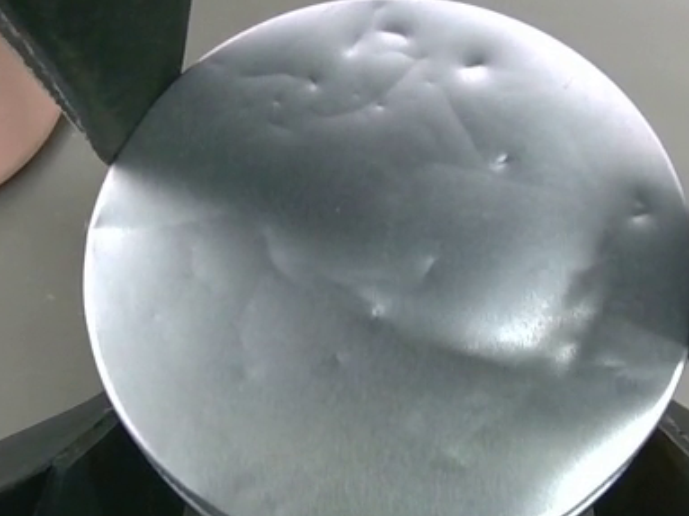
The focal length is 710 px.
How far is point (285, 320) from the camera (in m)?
0.09
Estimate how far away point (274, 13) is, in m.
0.19
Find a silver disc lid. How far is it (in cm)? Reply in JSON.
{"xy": [391, 261], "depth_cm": 9.0}
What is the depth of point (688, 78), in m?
0.19
